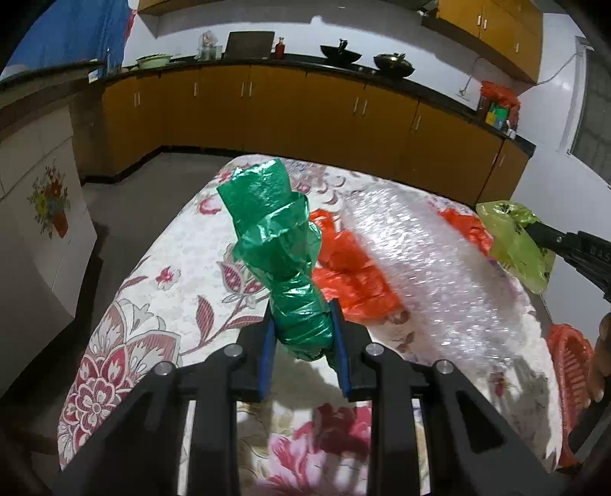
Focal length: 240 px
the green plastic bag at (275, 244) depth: 9 cm.
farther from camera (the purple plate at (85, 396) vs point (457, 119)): Purple plate not visible.
